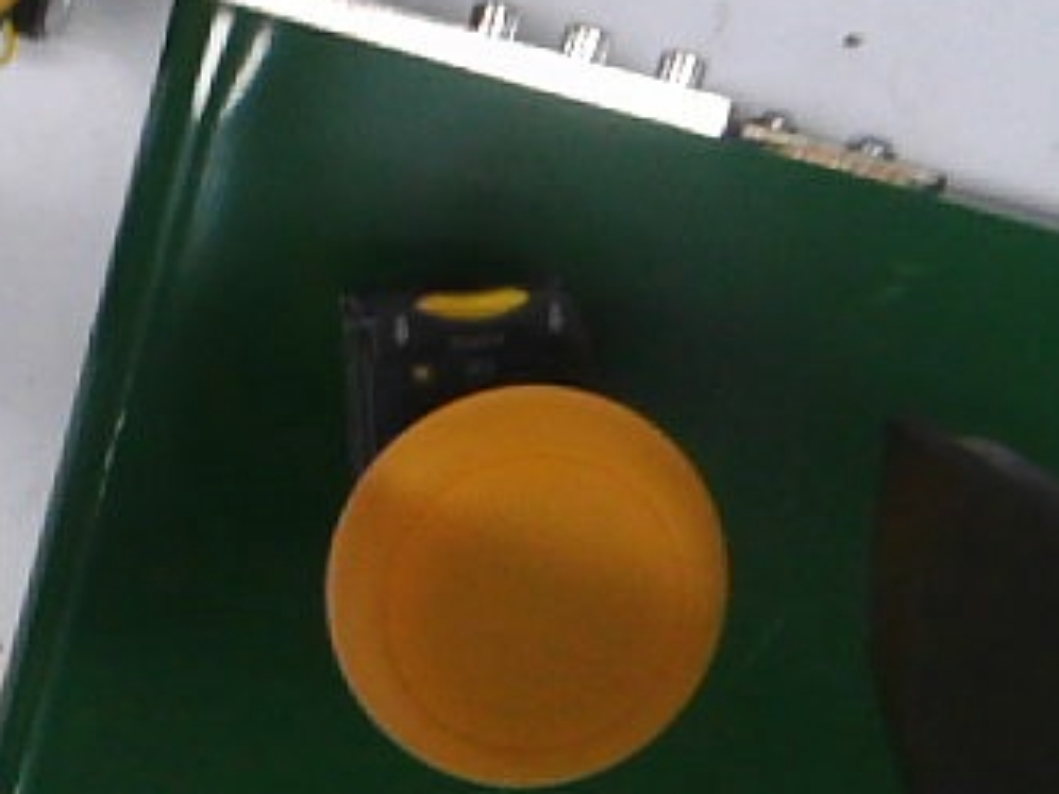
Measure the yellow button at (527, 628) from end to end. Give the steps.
Real size ≈ 4.0 cm
Opposite edges: (527, 387), (527, 786)
Size in the image = 786 − 387 = 399 px
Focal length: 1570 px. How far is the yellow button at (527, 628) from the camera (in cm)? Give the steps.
Depth = focal length × real size ÷ size in the image = 1570 × 4.0 ÷ 399 = 15.7 cm
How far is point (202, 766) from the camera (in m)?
0.226
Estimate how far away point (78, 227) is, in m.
0.281
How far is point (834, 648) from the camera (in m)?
0.232
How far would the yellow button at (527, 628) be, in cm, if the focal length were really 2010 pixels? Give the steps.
Depth = focal length × real size ÷ size in the image = 2010 × 4.0 ÷ 399 = 20.2 cm
